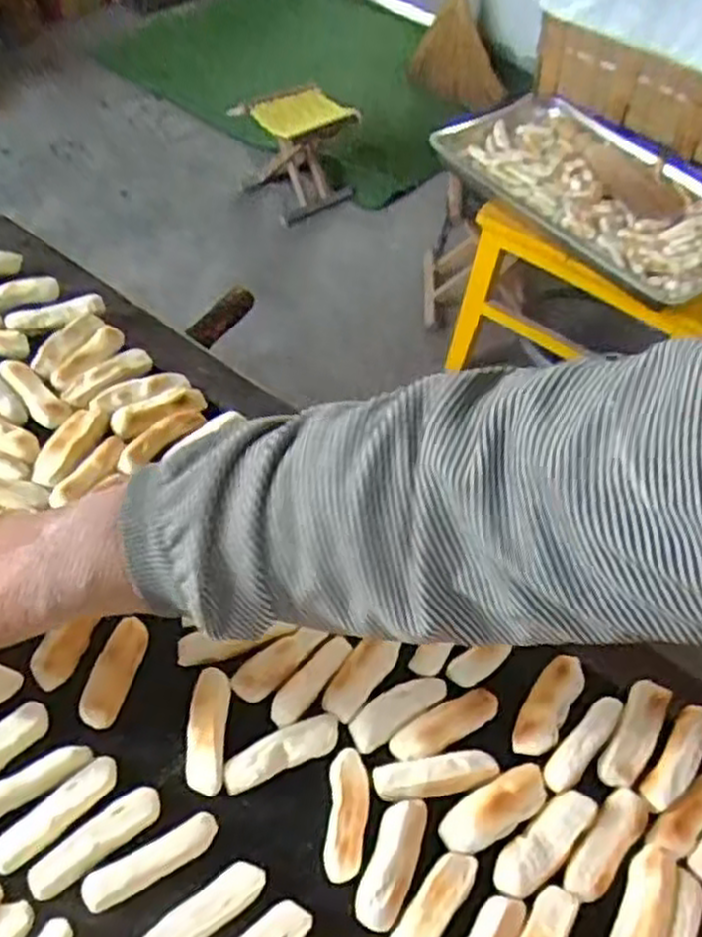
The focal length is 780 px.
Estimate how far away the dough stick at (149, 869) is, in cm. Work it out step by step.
Edge pixels: (82, 901), (217, 825)
Physical size ≈ 7.5 cm
Size in the image = √((217 − 82)² + (901 − 825)²) = 155 px
Distance from the camera = focal length × physical size / size in the image = 780 × 7.5 / 155 = 37.7 cm
